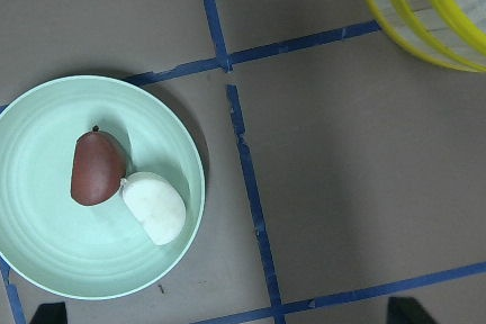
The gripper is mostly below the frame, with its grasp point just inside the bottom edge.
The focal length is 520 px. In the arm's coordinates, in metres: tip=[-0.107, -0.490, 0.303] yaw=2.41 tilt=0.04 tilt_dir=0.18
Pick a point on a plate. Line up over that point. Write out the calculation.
Plate: at (35, 205)
Spot straight below the gripper: (204, 144)
Error right in the picture ≈ -0.157 m
Error up in the picture ≈ -0.056 m
Picture right, in the arm's axes = (cos(yaw), sin(yaw)) = (cos(2.41), sin(2.41)) = (-0.744, 0.668)
Picture up, in the arm's axes = (-sin(yaw), cos(yaw)) = (-0.668, -0.744)
Move = error right · picture right + error up · picture up = -0.157 · (-0.744, 0.668) + (-0.056) · (-0.668, -0.744) = (0.154, -0.063) m
Goal = tip + move = (-0.107, -0.490) + (0.154, -0.063) = (0.047, -0.553) m
Distance to move = √(0.154² + (-0.063)²) = 0.166 m
Already lined up (within 0.02 m)? 0.166 ≥ 0.02, so no
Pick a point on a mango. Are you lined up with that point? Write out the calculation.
Mango: at (97, 168)
Spot straight below the gripper: (204, 144)
Error right in the picture ≈ -0.090 m
Error up in the picture ≈ -0.012 m
Picture right, in the arm's axes = (cos(yaw), sin(yaw)) = (cos(2.41), sin(2.41)) = (-0.744, 0.668)
Picture up, in the arm's axes = (-sin(yaw), cos(yaw)) = (-0.668, -0.744)
Move = error right · picture right + error up · picture up = -0.090 · (-0.744, 0.668) + (-0.012) · (-0.668, -0.744) = (0.075, -0.051) m
Goal = tip + move = (-0.107, -0.490) + (0.075, -0.051) = (-0.032, -0.541) m
Distance to move = √(0.075² + (-0.051)²) = 0.091 m
Lined up (within 0.02 m)? 0.091 ≥ 0.02, so no
